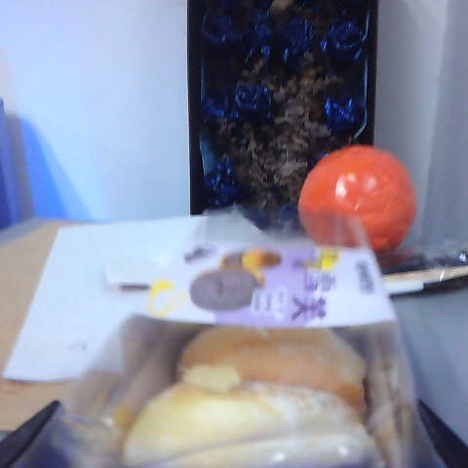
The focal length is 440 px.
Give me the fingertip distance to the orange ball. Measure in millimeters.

About 197 mm.

